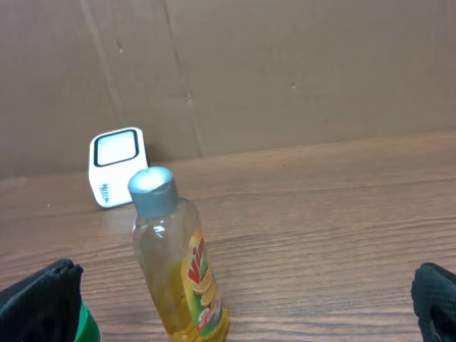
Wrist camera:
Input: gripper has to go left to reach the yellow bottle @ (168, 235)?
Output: yes
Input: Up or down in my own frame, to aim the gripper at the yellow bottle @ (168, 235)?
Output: down
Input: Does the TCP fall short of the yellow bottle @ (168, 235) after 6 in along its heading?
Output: no
